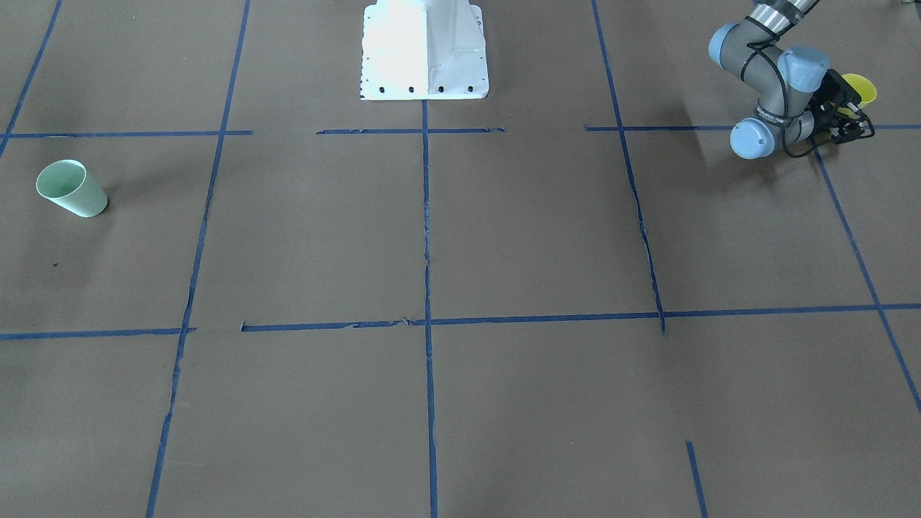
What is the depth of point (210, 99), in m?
1.01
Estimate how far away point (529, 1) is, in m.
1.16
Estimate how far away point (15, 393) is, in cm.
75.7
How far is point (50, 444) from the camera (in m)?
0.73
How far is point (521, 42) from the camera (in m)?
1.11
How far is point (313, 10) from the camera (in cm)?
112.0
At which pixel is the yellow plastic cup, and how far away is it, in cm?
(868, 91), 99.9 cm
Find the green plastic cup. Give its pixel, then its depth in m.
(67, 183), 0.869 m
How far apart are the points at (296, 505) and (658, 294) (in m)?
0.67
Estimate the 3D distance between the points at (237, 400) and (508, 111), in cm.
72.9
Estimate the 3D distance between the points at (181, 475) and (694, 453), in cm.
76.6
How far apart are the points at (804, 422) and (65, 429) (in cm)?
113.8
